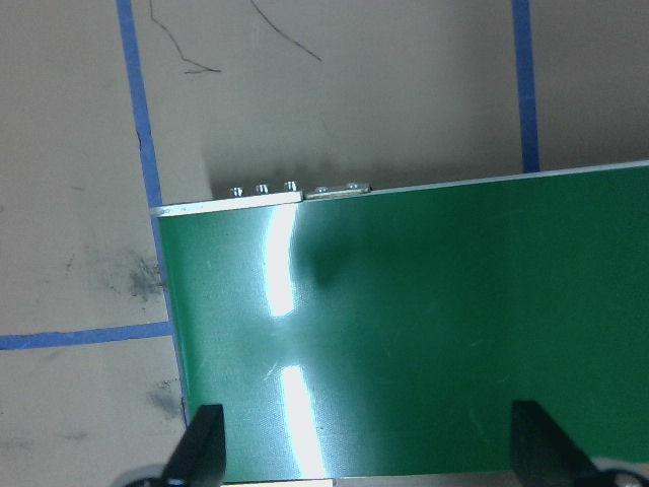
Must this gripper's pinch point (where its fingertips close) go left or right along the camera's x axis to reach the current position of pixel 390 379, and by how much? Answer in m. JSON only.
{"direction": "right", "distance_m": 0.020}

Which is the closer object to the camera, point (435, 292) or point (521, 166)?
point (435, 292)

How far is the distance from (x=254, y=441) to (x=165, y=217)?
129 mm

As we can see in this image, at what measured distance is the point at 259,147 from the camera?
0.300 metres

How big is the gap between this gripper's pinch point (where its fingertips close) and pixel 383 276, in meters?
0.090

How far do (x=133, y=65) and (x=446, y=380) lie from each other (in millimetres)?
268

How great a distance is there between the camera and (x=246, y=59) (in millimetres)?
293

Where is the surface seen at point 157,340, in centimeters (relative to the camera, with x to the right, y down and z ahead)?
(-11.9, 6.8, 32.6)

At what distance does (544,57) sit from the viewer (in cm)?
27.7

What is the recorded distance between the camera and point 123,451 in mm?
342

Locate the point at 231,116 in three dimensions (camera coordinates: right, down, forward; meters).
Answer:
(-0.062, -0.081, 0.299)

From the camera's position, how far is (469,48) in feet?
0.920

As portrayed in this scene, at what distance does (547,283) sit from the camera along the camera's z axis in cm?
23.2

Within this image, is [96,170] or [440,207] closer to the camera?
[440,207]

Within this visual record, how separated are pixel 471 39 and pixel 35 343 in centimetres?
35.7

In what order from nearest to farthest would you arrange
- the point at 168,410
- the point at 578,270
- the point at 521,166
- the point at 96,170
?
the point at 578,270, the point at 521,166, the point at 96,170, the point at 168,410

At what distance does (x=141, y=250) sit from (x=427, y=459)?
221mm

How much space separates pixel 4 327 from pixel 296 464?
238 millimetres

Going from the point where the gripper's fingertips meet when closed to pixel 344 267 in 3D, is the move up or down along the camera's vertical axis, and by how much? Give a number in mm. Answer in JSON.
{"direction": "up", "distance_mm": 46}

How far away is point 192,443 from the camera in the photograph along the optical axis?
0.121 meters

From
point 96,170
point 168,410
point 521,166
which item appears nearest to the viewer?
point 521,166

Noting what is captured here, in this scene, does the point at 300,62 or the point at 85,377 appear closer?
the point at 300,62

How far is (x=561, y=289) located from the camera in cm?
23.2

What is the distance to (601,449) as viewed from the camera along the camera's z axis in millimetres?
239

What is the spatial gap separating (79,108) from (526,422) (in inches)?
12.31

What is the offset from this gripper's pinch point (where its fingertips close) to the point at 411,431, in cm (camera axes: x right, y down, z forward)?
(3.1, 4.1, 8.6)

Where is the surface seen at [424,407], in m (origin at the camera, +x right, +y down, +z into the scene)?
(0.050, 0.086, 0.245)
